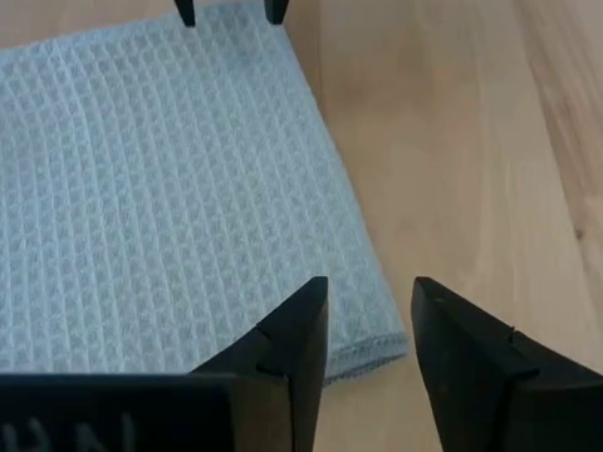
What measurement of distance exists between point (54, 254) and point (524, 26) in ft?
0.77

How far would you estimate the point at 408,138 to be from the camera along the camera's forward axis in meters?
0.18

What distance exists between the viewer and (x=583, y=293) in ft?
0.47

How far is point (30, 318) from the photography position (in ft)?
0.52

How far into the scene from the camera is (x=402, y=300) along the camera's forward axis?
0.501 ft

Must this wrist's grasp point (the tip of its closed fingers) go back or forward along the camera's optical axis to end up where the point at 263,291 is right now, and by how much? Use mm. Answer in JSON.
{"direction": "forward", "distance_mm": 43}

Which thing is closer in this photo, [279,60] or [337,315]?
[337,315]

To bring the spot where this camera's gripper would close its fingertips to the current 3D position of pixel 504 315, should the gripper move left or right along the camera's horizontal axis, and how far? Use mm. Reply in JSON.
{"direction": "right", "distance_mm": 56}

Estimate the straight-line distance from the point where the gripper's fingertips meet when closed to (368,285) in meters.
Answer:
0.04

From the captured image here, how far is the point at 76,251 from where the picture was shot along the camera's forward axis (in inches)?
6.60

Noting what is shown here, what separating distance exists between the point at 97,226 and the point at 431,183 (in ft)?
0.45

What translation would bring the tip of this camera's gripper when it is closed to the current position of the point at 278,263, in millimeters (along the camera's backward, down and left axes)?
(-46, -6, 28)

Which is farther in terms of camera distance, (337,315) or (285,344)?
(337,315)

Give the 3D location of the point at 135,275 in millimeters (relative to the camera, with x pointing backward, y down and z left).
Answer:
(-160, 19, 63)

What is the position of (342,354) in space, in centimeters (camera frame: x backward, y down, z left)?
(-13.7, 4.4, -1.4)

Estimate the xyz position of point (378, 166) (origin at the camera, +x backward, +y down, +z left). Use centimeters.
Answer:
(-17.6, -2.6, -3.4)

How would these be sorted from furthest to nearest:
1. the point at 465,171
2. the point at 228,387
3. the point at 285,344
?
the point at 465,171 → the point at 285,344 → the point at 228,387

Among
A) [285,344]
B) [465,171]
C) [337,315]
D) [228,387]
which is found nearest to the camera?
[228,387]

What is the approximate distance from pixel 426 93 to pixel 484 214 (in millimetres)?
65

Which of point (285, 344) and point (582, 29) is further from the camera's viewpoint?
point (582, 29)

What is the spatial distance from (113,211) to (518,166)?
0.17 m

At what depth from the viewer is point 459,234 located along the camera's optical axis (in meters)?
0.16

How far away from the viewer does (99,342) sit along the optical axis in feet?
0.50

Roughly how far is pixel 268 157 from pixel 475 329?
12.0 centimetres

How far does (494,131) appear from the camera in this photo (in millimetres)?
173

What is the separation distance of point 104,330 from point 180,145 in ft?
0.26

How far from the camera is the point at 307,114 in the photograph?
0.589ft
